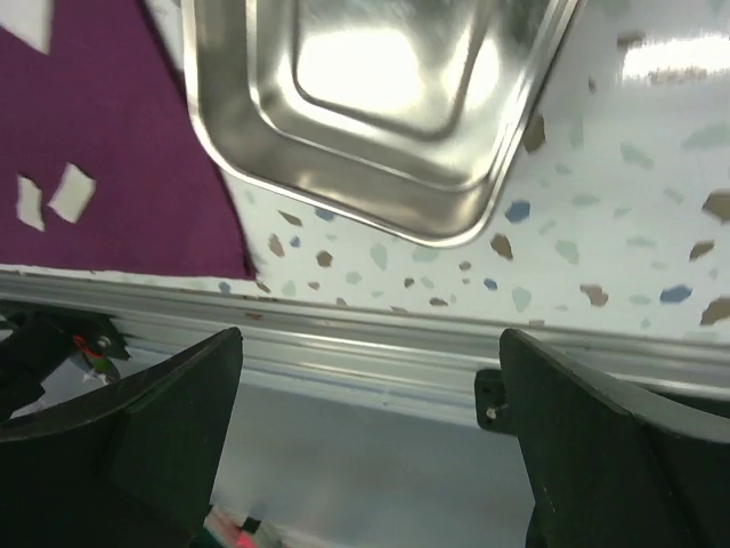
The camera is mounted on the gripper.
how far do the fingers have to go forward to get to the maroon cloth at 97,105
Answer:
Roughly 20.3 centimeters.
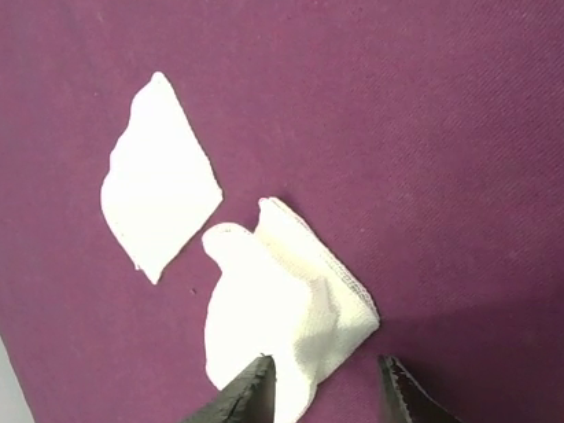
how far do the fingers have to go forward to get to the cloth at 288,304
Answer:
Roughly 2.0 centimeters.
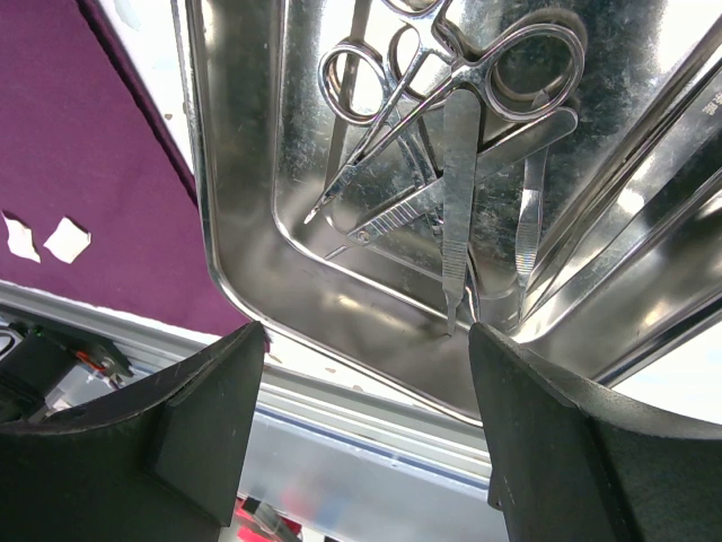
how far do the fingers have to go forward to get to the maroon cloth at 84,155
Answer:
Roughly 12.7 centimeters.
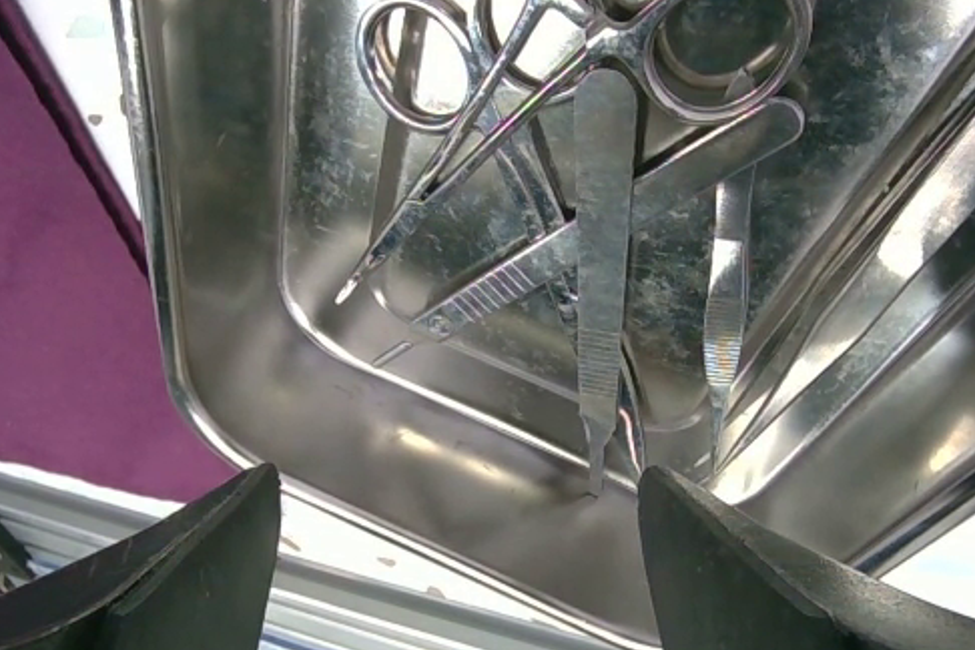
how far do the fingers have to go forward to get to the scissors at 630,43
Answer:
Roughly 4.8 centimeters.
